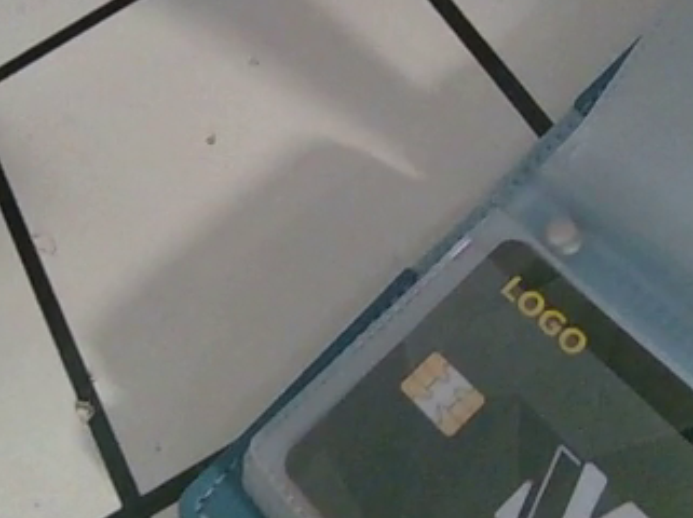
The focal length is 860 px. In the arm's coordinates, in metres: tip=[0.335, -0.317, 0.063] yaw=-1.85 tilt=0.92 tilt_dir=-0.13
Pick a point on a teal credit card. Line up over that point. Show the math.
Teal credit card: at (506, 469)
Spot straight below the gripper: (330, 496)
Offset right in the picture ≈ 0.027 m
Offset up in the picture ≈ 0.003 m
Picture right, in the arm's axes = (cos(yaw), sin(yaw)) = (cos(-1.85), sin(-1.85)) = (-0.276, -0.961)
Picture up, in the arm's axes = (-sin(yaw), cos(yaw)) = (0.961, -0.276)
Move = offset right × picture right + offset up × picture up = 0.027 × (-0.276, -0.961) + 0.003 × (0.961, -0.276) = (-0.005, -0.027) m
Target = tip + move = (0.335, -0.317) + (-0.005, -0.027) = (0.330, -0.344) m
Length of the move = √((-0.005)² + (-0.027)²) = 0.027 m
Lined up already (within 0.02 m)? 0.027 ≥ 0.02, so no
